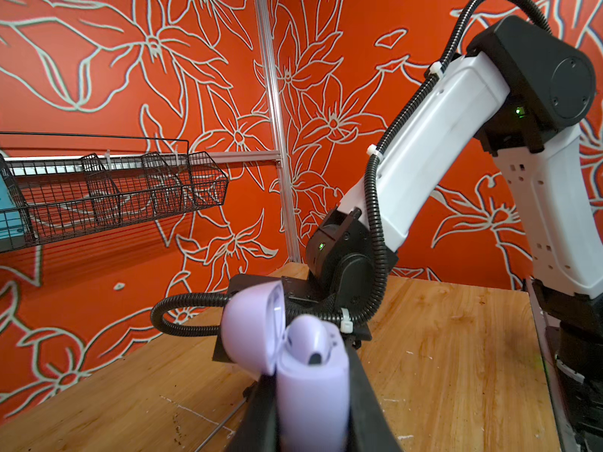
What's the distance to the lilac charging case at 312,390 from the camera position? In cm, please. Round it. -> around 6 cm
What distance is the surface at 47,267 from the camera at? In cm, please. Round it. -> around 50 cm
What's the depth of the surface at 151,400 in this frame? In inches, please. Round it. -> around 17 in
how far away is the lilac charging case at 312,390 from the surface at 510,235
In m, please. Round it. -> around 0.76 m
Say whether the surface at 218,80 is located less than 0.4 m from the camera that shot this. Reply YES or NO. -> NO
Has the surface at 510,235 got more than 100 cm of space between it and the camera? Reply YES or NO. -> NO
